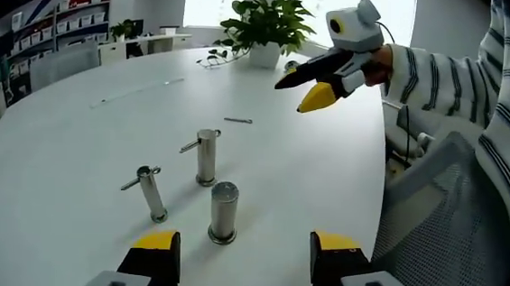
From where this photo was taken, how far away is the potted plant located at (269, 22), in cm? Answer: Approximately 63.7 cm.
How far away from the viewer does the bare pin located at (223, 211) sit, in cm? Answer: Approximately 13.3 cm.
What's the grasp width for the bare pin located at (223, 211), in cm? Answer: Approximately 1.9 cm.
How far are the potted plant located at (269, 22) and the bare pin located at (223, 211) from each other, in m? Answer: Approximately 0.765 m.
